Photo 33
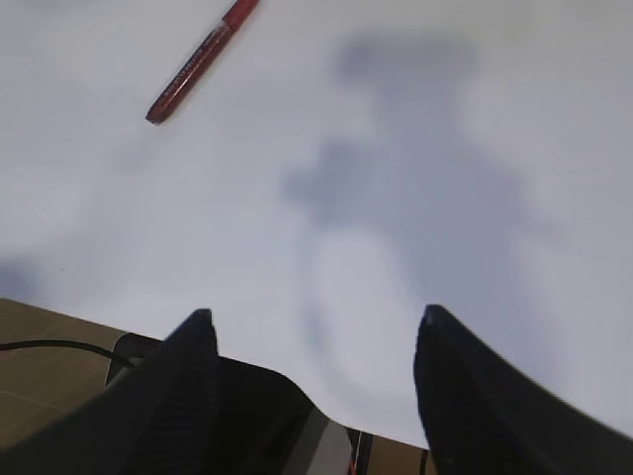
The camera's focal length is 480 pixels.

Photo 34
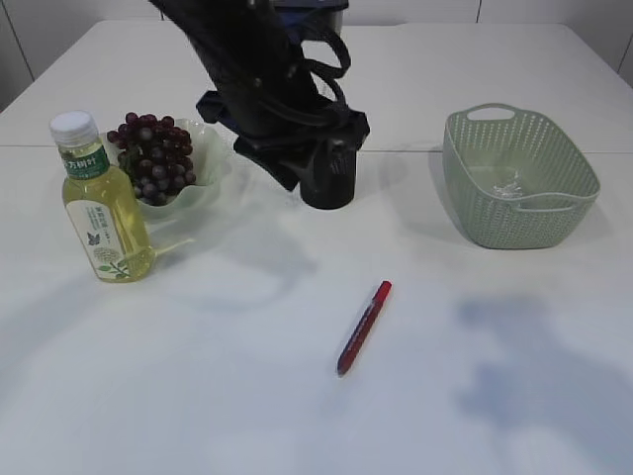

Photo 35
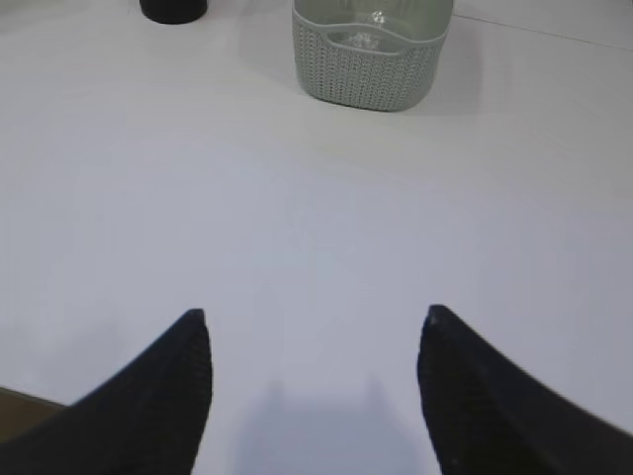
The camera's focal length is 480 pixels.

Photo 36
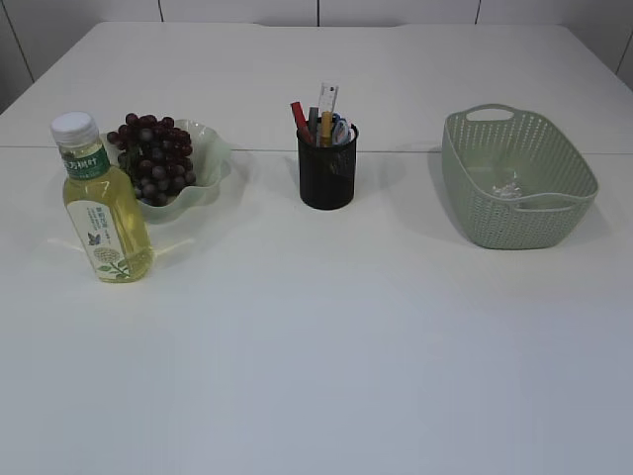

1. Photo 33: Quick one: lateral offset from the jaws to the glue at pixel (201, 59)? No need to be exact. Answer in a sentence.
Seen from the wrist camera, the glue at pixel (201, 59) is offset from the fingertips by 81 millimeters to the left.
